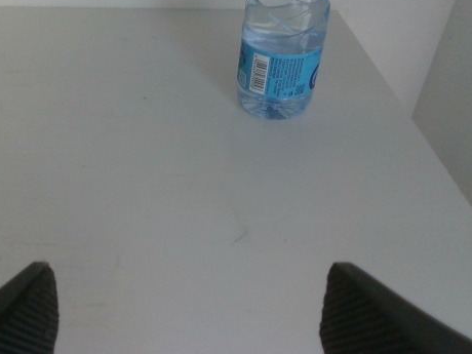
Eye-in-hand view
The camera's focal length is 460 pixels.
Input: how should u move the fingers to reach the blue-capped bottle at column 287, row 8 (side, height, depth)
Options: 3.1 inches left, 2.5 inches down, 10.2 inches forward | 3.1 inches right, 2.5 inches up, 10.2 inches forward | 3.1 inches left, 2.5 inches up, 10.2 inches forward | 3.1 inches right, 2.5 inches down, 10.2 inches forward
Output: 3.1 inches right, 2.5 inches up, 10.2 inches forward
